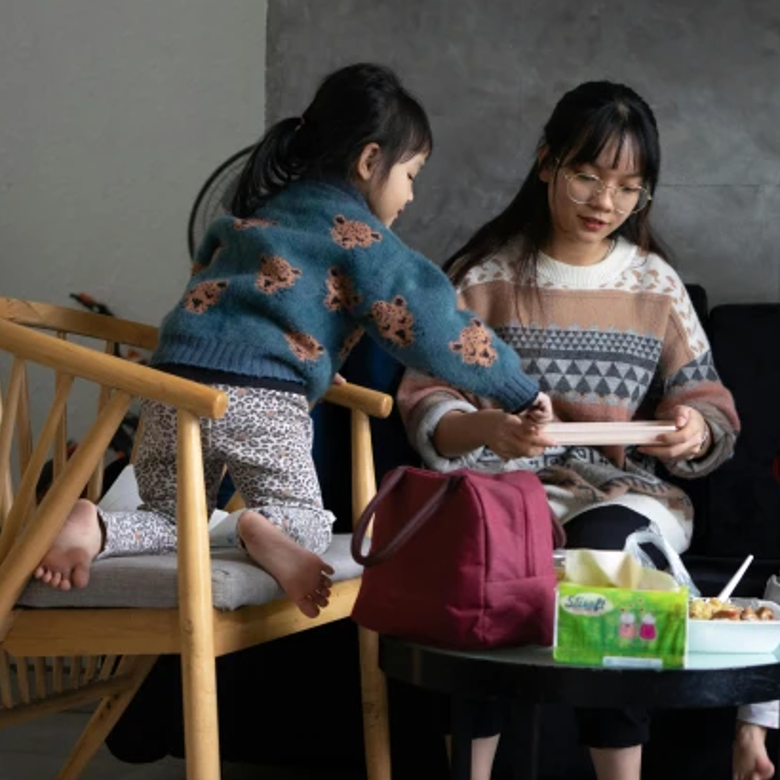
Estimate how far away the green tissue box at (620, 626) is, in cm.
131.0
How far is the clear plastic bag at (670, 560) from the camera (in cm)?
157.2
